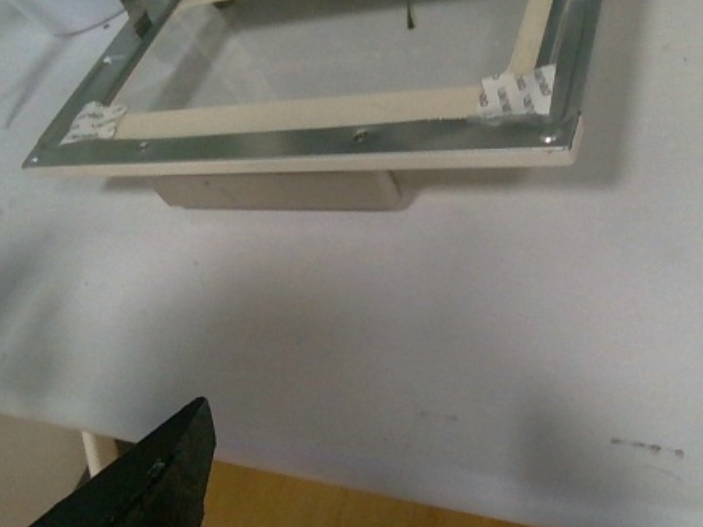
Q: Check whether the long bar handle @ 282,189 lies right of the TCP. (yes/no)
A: No.
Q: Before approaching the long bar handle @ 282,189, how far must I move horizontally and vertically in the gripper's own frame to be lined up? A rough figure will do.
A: Left by 7 centimetres and down by 4 centimetres.
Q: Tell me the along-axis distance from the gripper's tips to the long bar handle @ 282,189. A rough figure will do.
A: 19 centimetres.
